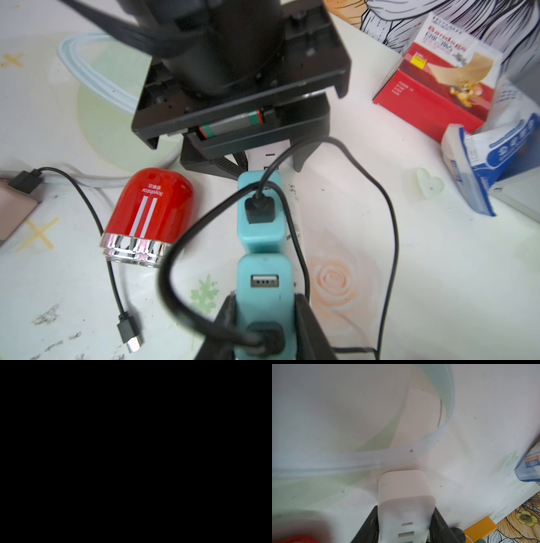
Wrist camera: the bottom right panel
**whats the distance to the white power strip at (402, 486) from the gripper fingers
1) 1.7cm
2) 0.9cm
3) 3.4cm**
3

